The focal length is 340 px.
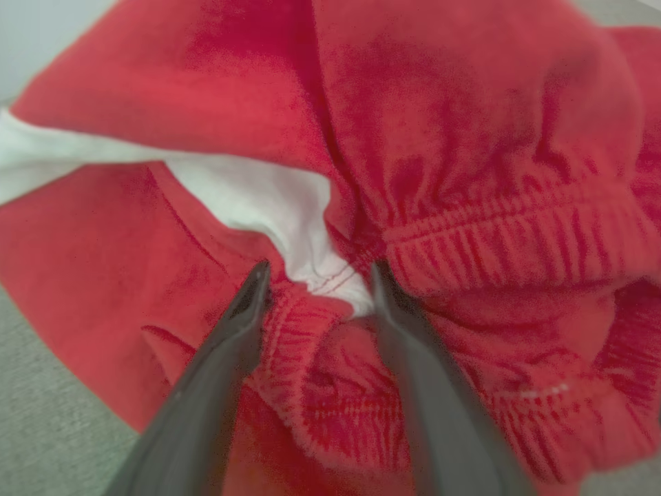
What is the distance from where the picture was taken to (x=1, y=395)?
9.4 centimetres

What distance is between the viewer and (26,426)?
91 millimetres

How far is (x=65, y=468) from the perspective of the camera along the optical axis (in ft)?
0.28

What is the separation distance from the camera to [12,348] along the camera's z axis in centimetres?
10.2
